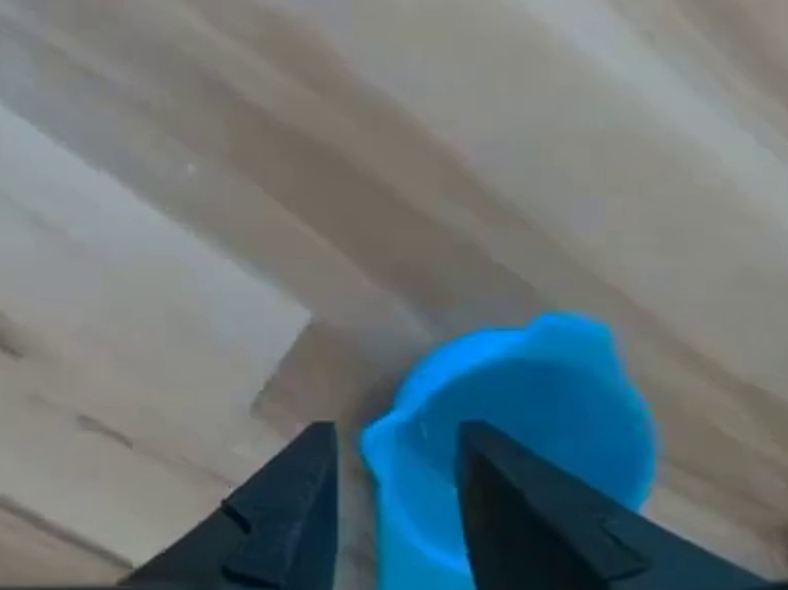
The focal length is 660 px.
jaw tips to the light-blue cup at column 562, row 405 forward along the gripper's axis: 4.0 centimetres
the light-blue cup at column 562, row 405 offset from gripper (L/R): 4.0 centimetres to the right
